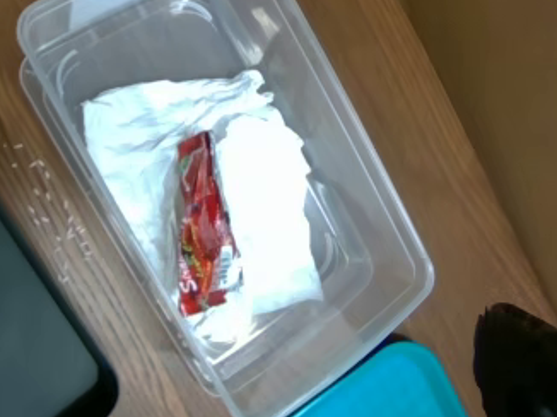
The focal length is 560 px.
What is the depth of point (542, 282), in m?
0.578
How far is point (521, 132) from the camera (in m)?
0.519
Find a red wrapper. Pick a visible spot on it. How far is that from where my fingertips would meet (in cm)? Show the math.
Where the fingertips would meet: at (208, 326), depth ≈ 9.5 cm
Red wrapper: at (209, 276), depth ≈ 41.0 cm
Ahead = object depth - fingertip depth = 41.0 - 9.5 = 31.5 cm
Right of the fingertips ≈ -0.3 cm
Down from the fingertips ≈ 7.4 cm
Total distance = √(ahead² + right² + down²) = √(31.5² + (-0.3)² + 7.4²) = 32.4 cm
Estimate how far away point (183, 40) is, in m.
0.476
